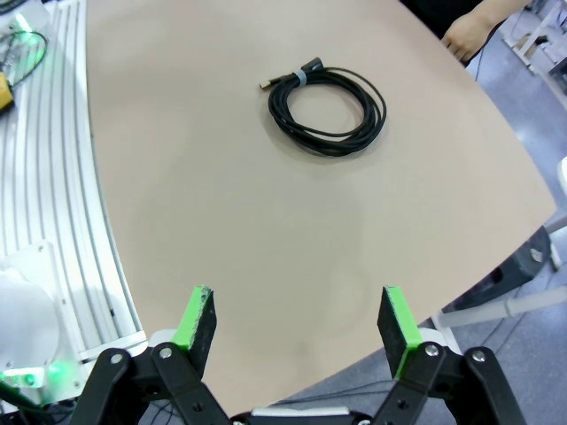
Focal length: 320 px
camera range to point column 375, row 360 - 1.126 m
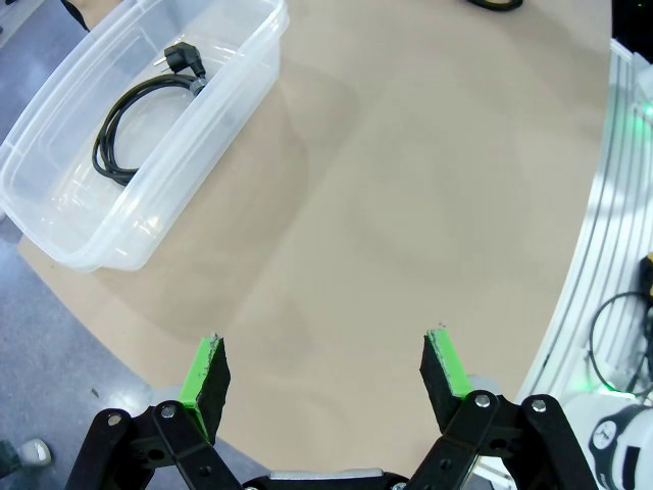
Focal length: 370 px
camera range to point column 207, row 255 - 0.360 m
